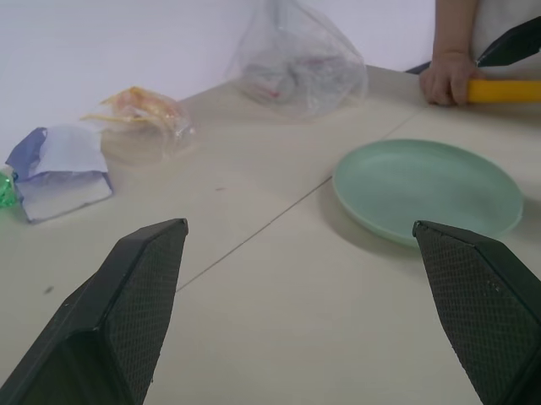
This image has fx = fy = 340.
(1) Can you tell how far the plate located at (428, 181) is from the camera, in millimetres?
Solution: 392
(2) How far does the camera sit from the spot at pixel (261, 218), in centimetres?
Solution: 36.7
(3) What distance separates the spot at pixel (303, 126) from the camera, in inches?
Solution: 21.7
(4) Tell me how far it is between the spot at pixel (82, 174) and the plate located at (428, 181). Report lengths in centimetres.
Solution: 41.4
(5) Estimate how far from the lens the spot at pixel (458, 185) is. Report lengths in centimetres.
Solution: 38.1
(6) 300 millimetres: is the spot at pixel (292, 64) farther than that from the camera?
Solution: yes
